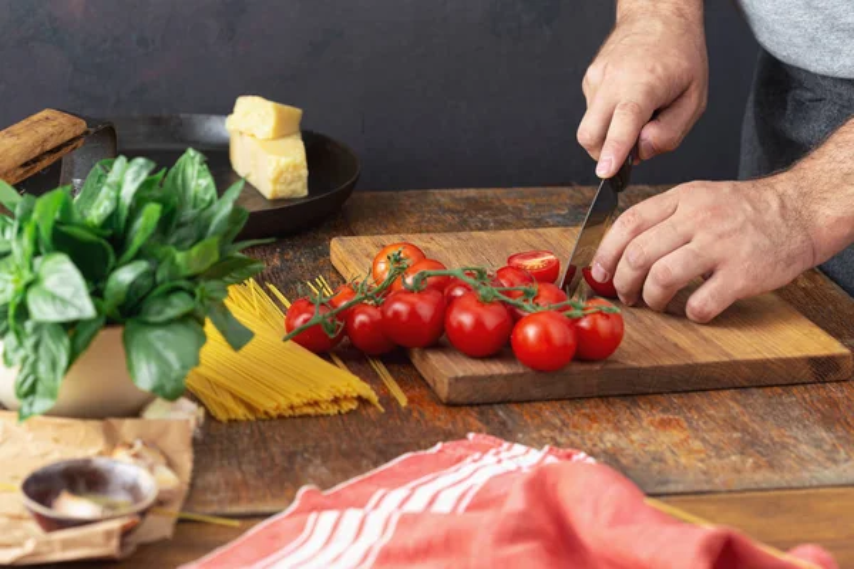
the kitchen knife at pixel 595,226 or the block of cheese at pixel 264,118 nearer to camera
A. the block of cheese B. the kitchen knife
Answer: B
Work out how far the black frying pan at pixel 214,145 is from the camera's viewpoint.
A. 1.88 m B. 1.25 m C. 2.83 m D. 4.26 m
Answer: A
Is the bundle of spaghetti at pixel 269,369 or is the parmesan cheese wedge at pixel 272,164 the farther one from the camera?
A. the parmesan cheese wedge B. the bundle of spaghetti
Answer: A
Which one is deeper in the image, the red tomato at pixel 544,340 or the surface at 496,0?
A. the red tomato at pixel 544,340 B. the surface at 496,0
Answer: B
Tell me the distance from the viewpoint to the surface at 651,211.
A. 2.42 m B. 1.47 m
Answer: B
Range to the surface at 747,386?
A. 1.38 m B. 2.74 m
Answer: A
